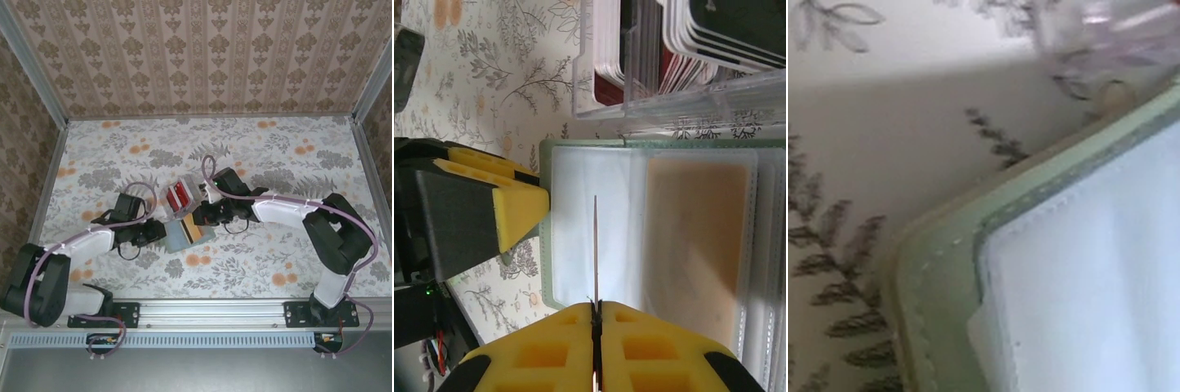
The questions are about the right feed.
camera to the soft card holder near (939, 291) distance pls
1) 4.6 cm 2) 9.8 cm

2) 9.8 cm

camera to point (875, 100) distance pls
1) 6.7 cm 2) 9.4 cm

2) 9.4 cm

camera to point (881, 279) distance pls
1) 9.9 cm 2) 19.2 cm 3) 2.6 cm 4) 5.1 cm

1) 9.9 cm

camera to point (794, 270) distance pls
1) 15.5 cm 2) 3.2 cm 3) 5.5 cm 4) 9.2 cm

4) 9.2 cm

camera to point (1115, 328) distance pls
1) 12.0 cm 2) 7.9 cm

1) 12.0 cm

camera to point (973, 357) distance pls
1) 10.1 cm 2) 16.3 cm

1) 10.1 cm

